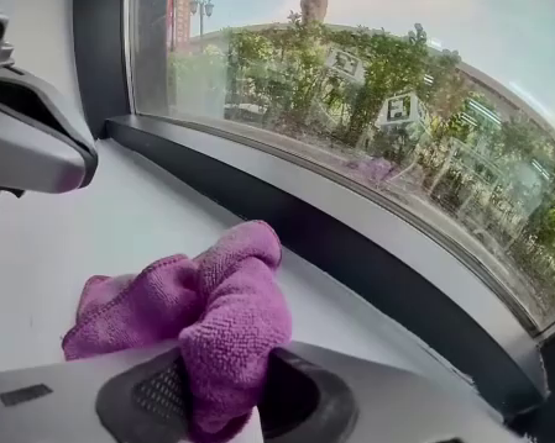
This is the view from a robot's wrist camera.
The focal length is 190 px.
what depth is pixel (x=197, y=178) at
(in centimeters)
21.2 centimeters
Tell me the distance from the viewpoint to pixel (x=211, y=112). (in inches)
11.0 inches
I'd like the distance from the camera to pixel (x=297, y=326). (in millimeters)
123 millimeters
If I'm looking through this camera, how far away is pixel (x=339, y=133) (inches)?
7.9 inches
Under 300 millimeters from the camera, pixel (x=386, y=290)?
yes
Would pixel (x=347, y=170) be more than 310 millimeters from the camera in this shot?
no
